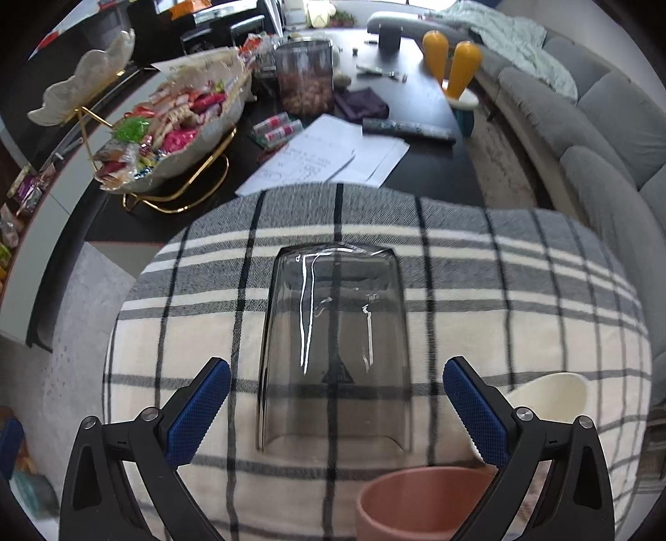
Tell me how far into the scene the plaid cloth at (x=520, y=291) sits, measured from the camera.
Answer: Estimated at 16cm.
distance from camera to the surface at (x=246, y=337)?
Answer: 15cm from the camera.
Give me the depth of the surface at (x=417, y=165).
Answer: Looks like 33cm.
